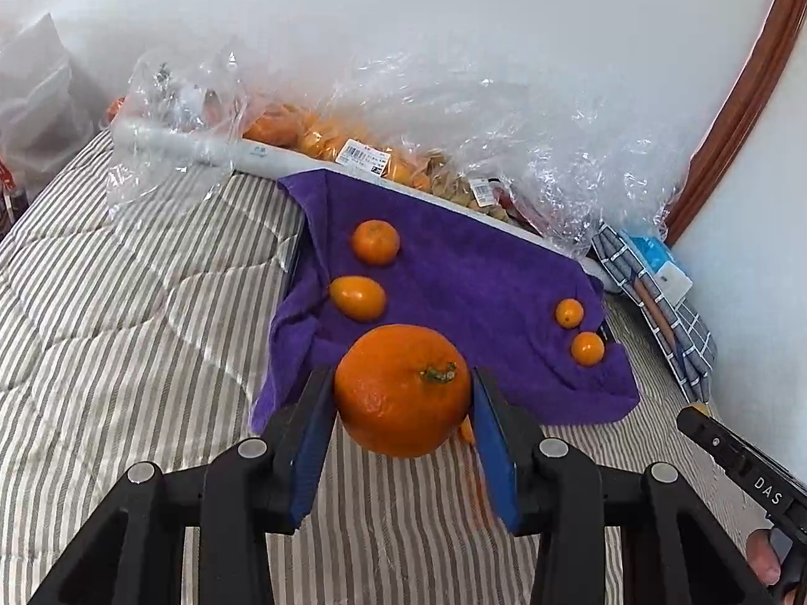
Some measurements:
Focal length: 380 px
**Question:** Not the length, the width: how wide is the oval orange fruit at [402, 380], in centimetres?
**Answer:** About 3.9 cm.

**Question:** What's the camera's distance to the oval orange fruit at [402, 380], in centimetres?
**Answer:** About 9.9 cm.

